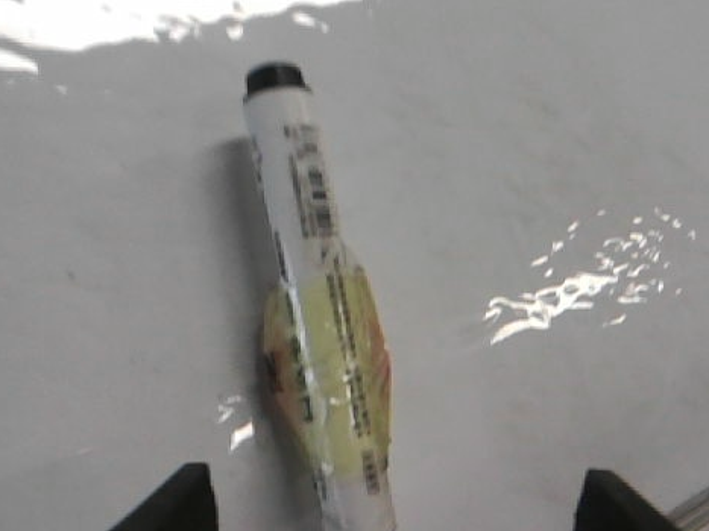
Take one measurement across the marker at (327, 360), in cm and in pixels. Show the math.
True size ≈ 2.7 cm
Opposite edges: (266, 377), (386, 345)
Size in the image = √((386 - 266)² + (377 - 345)²) = 124 px
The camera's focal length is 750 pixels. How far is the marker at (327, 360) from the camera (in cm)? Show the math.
Depth = focal length · true size / size in the image = 750 · 2.7 / 124 = 16.3 cm
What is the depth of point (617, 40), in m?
0.23
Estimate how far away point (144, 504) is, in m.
0.10
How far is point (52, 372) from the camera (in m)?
0.15
